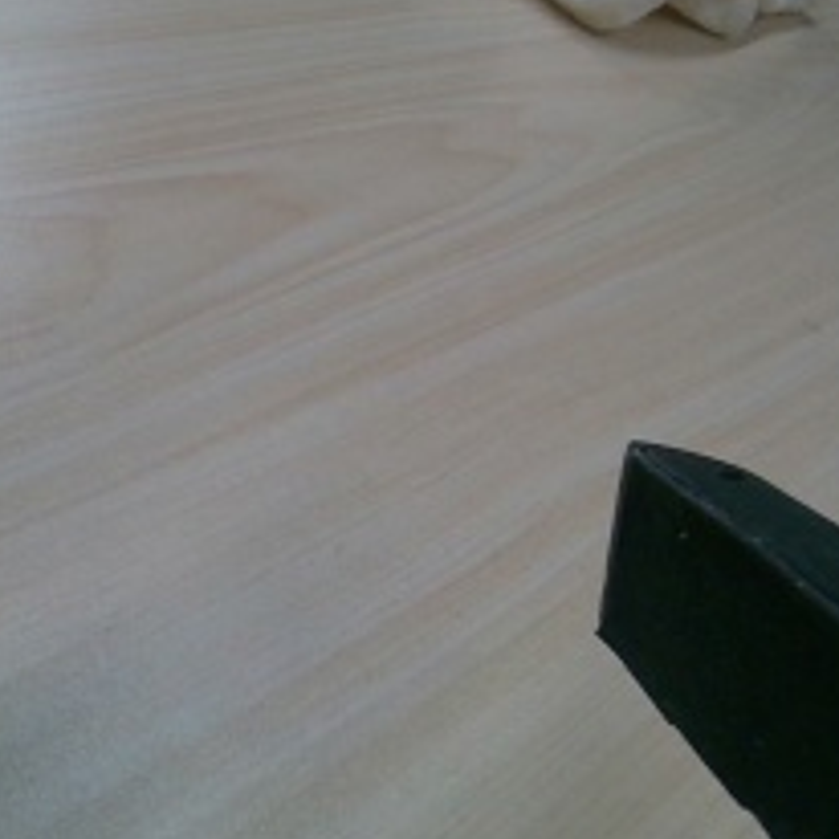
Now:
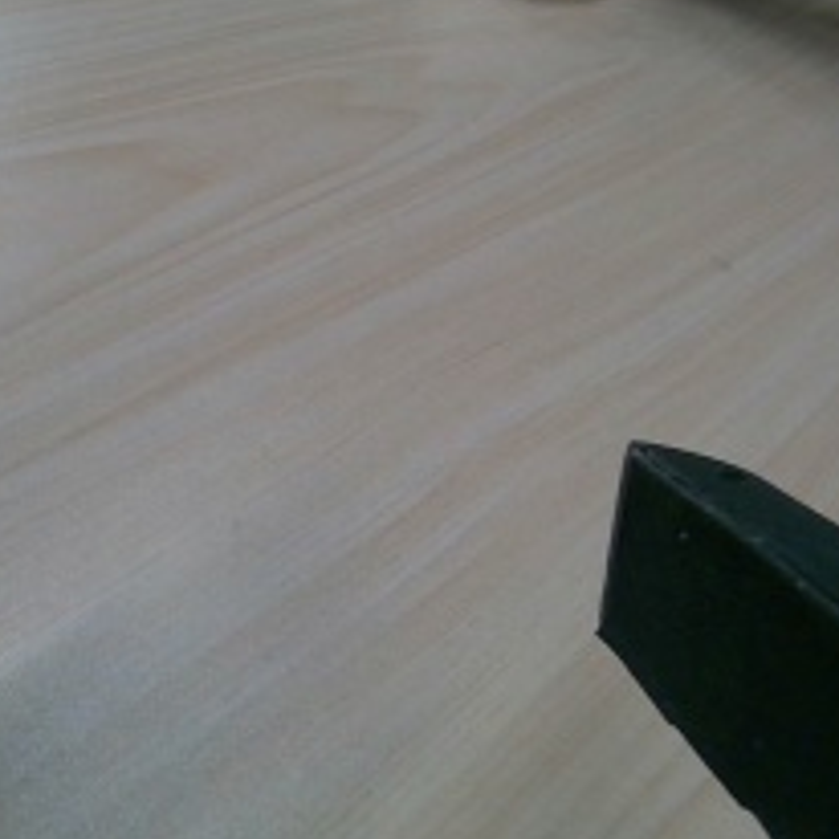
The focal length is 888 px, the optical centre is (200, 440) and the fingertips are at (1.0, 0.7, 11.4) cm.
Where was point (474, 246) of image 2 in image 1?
[570, 292]
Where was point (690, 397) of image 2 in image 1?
[781, 455]
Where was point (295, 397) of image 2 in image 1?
[393, 429]
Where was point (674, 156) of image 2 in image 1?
[769, 215]
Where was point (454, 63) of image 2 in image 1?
[552, 112]
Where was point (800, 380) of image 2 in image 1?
out of view
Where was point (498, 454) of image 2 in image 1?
[590, 498]
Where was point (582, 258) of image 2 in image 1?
[676, 310]
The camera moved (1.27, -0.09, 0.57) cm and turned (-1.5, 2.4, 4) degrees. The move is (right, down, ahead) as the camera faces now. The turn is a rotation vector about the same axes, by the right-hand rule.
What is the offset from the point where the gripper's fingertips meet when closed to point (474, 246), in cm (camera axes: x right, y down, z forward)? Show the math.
Match in image 1: (570, 292)
Lens distortion: small
With the camera's turn undone = (570, 292) rotated by (1.5, -2.4, -4) degrees = (517, 247)
Shift in x = 517 - 474 = 43 px
Pixels from centre = 517 - 200 = 317 px
Depth = (focal length * move right - pixels from centre * move ahead) / shift = (888 * 1.27 - 317 * 0.57) / 43 = (1127.76 - 180.69) / 43 = 947.07 / 43 = 22.0 cm
Right of the camera = (x - centre x) * depth / focal length = (474 - 200) * 22.0 / 888 = 6.8 cm
Down from the camera = (y - centre y) * depth / focal length = (246 - 440) * 22.0 / 888 = -4.8 cm
Offset = (right, down, depth) - fingertips = (6.8, -4.8, 22.0) - (1.0, 0.7, 11.4) = (5.8, -5.5, 10.6) cm
Between the fingers? no
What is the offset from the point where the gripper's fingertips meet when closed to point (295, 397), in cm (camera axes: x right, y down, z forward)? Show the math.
Match in image 1: (393, 429)
Lens distortion: small
With the camera's turn undone = (393, 429) rotated by (1.5, -2.4, -4) degrees = (353, 394)
Shift in x = 353 - 295 = 58 px
Pixels from centre = 353 - 200 = 153 px
Depth = (focal length * move right - pixels from centre * move ahead) / shift = (888 * 1.27 - 153 * 0.57) / 58 = (1127.76 - 87.21) / 58 = 1040.55 / 58 = 17.9 cm
Right of the camera = (x - centre x) * depth / focal length = (295 - 200) * 17.9 / 888 = 1.9 cm
Down from the camera = (y - centre y) * depth / focal length = (397 - 440) * 17.9 / 888 = -0.9 cm
Offset = (right, down, depth) - fingertips = (1.9, -0.9, 17.9) - (1.0, 0.7, 11.4) = (0.9, -1.6, 6.5) cm
Between the fingers? no
